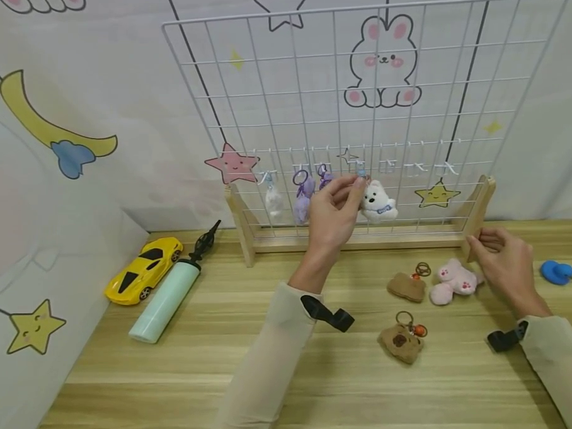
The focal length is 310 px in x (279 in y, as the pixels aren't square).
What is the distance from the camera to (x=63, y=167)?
1.863ft

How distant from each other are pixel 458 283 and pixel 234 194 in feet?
1.429

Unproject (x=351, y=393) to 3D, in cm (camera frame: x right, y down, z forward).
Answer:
(9.8, 29.7, 45.8)

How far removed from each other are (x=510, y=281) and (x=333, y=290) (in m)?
0.298

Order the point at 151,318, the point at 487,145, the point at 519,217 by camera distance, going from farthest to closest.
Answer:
the point at 519,217 > the point at 151,318 > the point at 487,145

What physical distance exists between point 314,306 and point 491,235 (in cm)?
37.6

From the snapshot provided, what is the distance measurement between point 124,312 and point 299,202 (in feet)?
1.361

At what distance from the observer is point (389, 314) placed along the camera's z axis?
537 mm

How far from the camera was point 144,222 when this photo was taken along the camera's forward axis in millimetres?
742

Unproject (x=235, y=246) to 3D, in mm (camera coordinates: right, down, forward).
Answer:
(-111, 81, 719)

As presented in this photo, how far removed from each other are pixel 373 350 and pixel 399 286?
0.131 metres

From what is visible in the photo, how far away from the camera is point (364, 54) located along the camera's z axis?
425mm

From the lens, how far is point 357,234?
0.626 m

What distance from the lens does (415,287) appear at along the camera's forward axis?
542 millimetres

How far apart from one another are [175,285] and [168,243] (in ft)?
0.426

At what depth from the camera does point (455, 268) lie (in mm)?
533

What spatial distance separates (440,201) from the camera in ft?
1.973

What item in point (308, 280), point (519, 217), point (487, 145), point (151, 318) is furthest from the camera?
point (519, 217)

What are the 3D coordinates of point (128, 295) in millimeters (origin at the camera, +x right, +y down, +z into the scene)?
(-288, 166, 617)

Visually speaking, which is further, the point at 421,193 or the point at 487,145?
the point at 421,193

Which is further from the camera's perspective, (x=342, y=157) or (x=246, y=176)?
(x=246, y=176)

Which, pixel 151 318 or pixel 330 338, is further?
pixel 151 318

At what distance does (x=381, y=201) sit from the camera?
1.460 ft
